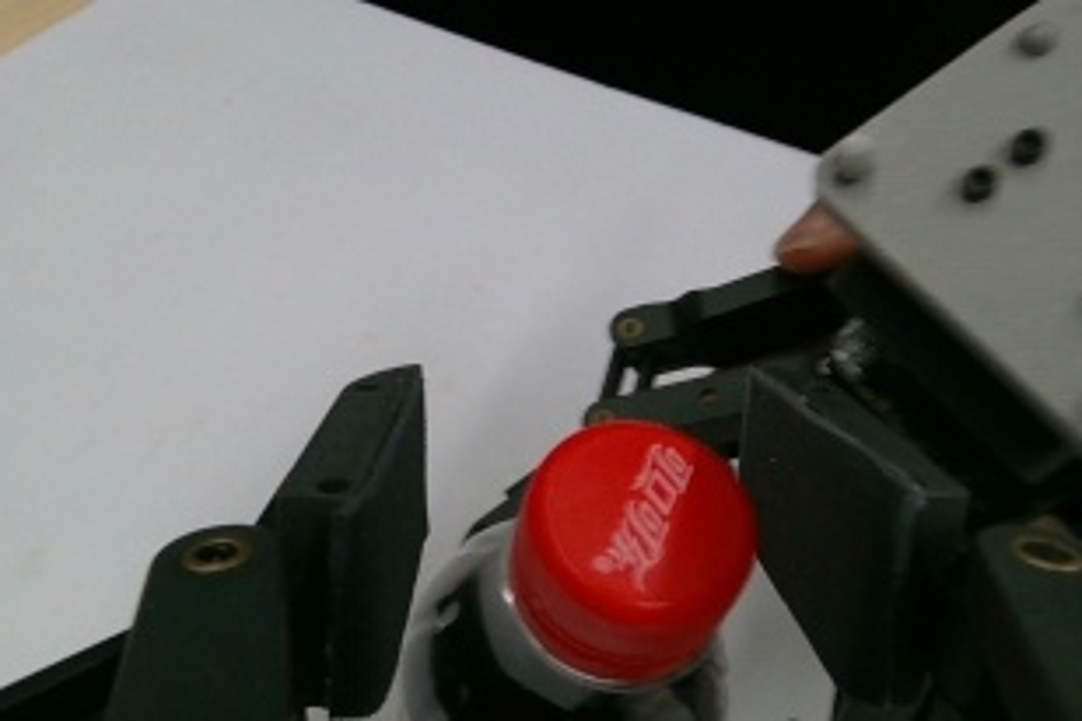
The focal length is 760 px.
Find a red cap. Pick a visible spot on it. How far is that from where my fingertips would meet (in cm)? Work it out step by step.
Where the fingertips would meet: pixel (600, 434), depth ≈ 11.2 cm
Red cap: pixel (632, 551), depth ≈ 10.1 cm
Ahead = object depth - fingertip depth = 10.1 - 11.2 = -1.1 cm
Right of the fingertips ≈ 0.3 cm
Down from the fingertips ≈ 1.5 cm
Straight-line distance = sqrt(ahead^2 + right^2 + down^2) = sqrt((-1.1)^2 + 0.3^2 + 1.5^2) = 1.9 cm
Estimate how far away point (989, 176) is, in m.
0.096
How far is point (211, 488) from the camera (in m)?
0.290
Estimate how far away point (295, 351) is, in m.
0.330
